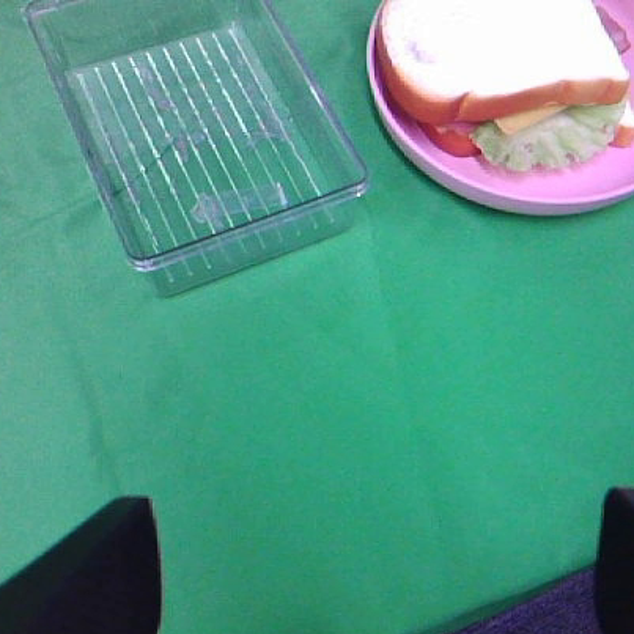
Query: If I want the fingers aimed exactly at the bread slice at column 458, row 58, how do I shift them without going forward, in cm?
Result: 5 centimeters to the right / 7 centimeters up
Query: If I want the fingers aimed exactly at the crust at column 436, row 110, how do I shift them without going forward, in cm?
Result: 4 centimeters to the right / 4 centimeters up
Query: If I want the fingers aimed exactly at the lettuce, how do I shift them without going forward, in cm?
Result: 13 centimeters to the right / 2 centimeters up
Query: fingertips to the crust at column 436, row 110, forward component along the tool axis only, in cm?
Result: 36 centimeters
Query: if the hand moves 50 centimeters straight ahead, does it still fall short of the lettuce
Result: No
Query: Find the depth of the bread slice at column 458, row 58. Use cm.
Result: 44 centimeters
